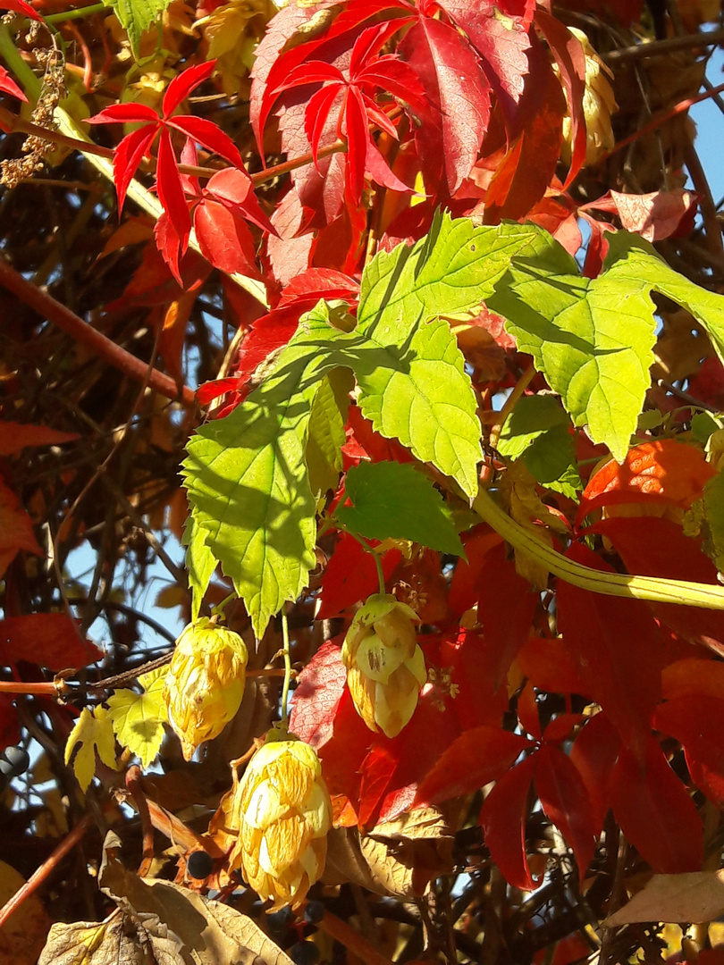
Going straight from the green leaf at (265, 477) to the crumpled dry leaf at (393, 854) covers 13.4 cm.
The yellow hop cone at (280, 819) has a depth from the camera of 31.3 cm.
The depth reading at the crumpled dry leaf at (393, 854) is 37.9 cm.
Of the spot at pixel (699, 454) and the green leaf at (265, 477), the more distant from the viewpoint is the spot at pixel (699, 454).
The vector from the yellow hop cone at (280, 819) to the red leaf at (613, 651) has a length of 9.4 cm.
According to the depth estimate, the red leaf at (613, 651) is 34.4 cm from the camera.
